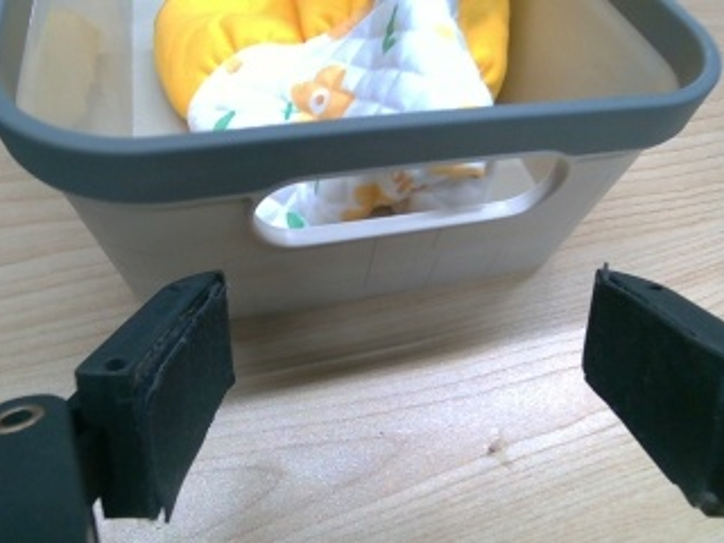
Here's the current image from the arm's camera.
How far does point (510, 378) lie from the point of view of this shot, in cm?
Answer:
17.5 cm
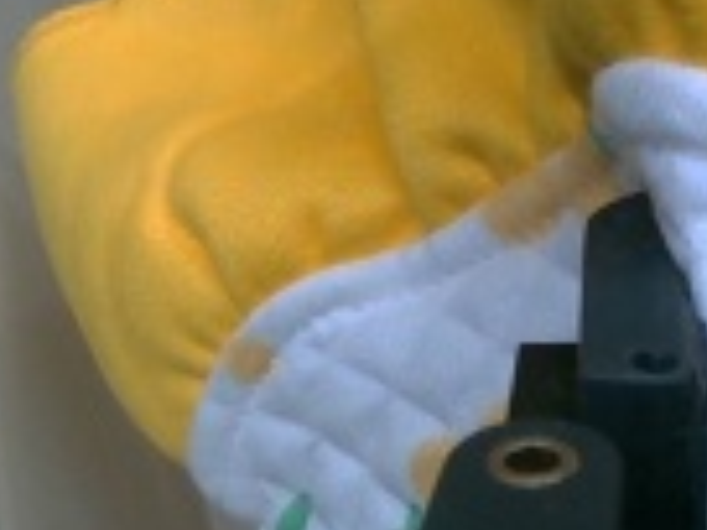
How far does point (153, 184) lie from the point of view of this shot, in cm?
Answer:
15.6 cm
